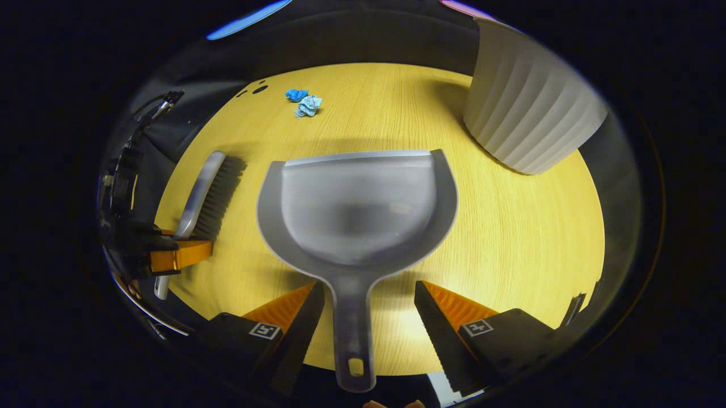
<question>Along the viewing direction, how far away is the dustpan seen at [357, 209]?</question>
<answer>about 18.2 cm</answer>
<question>How far do you reckon the dustpan seen at [357, 209] is from the point at [341, 90]?</question>
<answer>about 28.1 cm</answer>
<question>What's the distance from my viewpoint to the point at [341, 90]?</question>
<answer>about 28.2 cm</answer>
